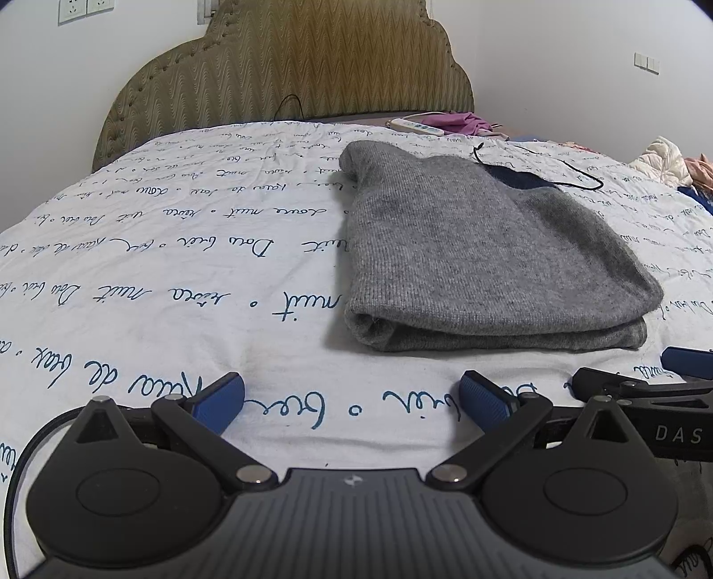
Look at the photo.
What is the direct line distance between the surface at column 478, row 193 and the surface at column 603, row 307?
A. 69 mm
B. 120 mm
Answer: B.
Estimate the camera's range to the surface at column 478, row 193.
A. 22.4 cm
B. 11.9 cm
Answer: A.
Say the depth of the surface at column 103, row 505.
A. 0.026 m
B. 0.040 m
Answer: B.
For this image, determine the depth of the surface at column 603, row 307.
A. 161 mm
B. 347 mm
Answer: A.
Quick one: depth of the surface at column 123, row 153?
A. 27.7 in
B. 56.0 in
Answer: A.
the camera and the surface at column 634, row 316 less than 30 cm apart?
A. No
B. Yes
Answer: B.
